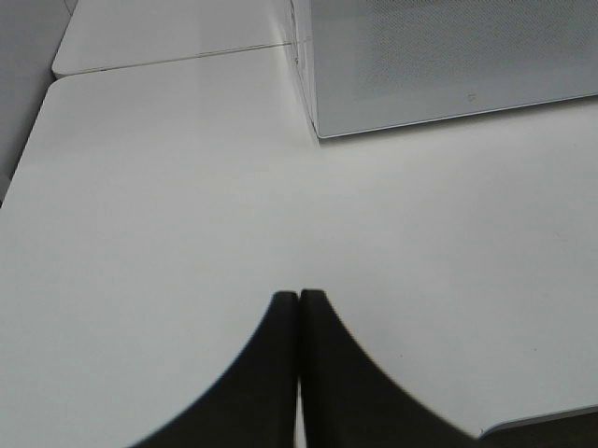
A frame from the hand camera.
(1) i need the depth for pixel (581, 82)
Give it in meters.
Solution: Looks like 0.487 m.
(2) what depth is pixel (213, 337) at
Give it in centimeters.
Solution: 37.8 cm from the camera.
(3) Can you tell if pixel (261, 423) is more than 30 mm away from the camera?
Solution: yes
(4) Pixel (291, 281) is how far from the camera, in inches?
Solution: Approximately 16.0 in.
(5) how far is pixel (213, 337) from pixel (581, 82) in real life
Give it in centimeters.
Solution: Roughly 44.9 cm in a straight line.
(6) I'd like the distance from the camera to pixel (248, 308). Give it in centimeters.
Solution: 39.3 cm from the camera.
